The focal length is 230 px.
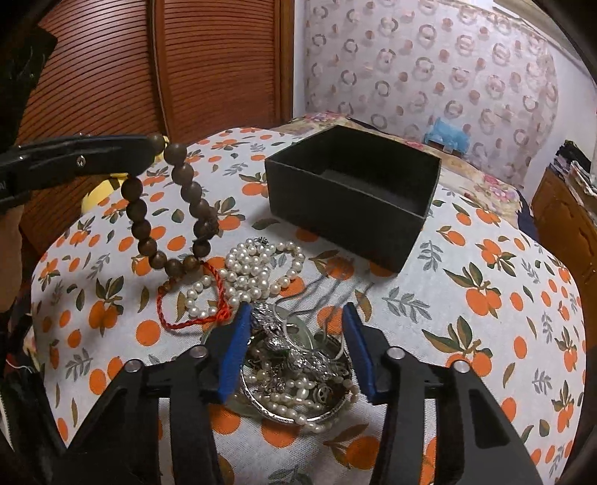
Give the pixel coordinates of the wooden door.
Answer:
(187, 63)

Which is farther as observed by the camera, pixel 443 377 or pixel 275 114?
pixel 275 114

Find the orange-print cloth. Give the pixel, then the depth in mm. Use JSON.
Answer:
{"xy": [485, 299], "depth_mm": 144}

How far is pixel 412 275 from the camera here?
0.16m

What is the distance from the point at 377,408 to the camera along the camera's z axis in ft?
0.34

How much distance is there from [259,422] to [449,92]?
2.14 m

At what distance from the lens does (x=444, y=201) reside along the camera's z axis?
234 mm

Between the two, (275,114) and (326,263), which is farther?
(275,114)

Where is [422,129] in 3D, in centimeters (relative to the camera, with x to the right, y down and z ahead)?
(107.1, -104.5, 154.7)

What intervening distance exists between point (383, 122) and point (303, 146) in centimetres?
198.5

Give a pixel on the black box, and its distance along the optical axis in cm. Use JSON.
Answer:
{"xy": [351, 194], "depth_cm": 14.7}

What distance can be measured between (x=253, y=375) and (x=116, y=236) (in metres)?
0.22

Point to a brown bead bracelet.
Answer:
[168, 209]

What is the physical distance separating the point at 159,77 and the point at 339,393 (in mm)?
978

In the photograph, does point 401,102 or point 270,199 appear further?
point 401,102

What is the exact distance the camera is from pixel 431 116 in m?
1.43

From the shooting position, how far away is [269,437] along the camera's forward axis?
3.68 inches

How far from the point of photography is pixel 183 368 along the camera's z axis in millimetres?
66

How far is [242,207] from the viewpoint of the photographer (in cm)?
22.2

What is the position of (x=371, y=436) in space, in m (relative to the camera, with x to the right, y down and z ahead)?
(0.041, 0.102, 0.091)

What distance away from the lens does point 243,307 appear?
10.8cm
